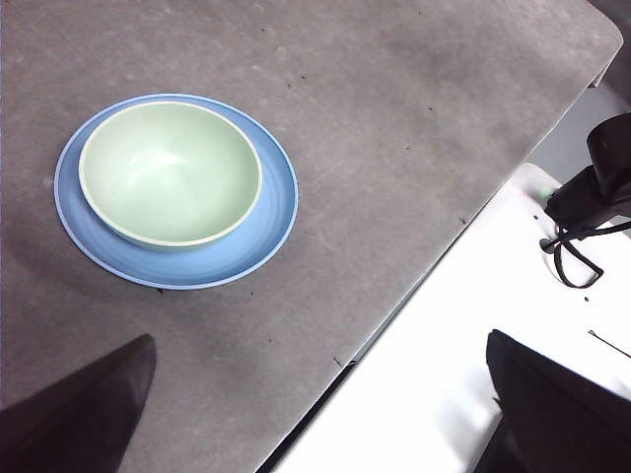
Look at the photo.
**Please work out how wide the green bowl at pixel column 172, row 174 is.**
144 mm

**Does a 90 mm opening suffice to grasp the blue plate at pixel column 233, row 256 across its width?**
no

**What is the distance between the green bowl at pixel column 172, row 174 and the blue plate at pixel column 233, row 256, measured point to point?**
97 mm

